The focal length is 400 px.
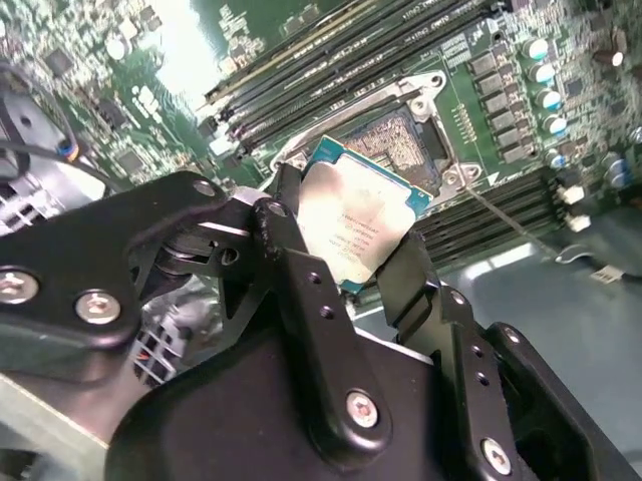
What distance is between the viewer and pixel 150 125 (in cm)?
21.7

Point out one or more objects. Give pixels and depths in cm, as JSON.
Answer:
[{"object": "cpu", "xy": [356, 224], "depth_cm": 14.3}, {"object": "open motherboard socket", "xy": [401, 139], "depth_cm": 21.2}]

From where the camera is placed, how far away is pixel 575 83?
0.639 ft

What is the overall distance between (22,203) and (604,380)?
335mm

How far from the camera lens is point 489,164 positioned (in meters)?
0.221

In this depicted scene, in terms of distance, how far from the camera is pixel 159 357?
30.1 cm

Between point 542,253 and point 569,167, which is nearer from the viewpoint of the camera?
point 569,167

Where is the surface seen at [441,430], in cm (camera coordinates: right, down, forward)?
(2.3, 3.7, 7.5)

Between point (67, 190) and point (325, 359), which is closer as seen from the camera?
point (325, 359)

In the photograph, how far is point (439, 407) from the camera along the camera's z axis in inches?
3.18

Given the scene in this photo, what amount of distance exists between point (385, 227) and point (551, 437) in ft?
0.258

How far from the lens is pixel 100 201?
0.081 m

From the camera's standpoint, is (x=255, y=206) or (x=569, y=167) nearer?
(x=255, y=206)

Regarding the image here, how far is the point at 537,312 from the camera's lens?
214 mm

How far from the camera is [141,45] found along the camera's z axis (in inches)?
7.65

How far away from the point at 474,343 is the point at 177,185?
8.3 centimetres

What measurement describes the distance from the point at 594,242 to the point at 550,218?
0.026 m

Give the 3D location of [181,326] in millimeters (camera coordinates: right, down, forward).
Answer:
(-115, 73, 329)
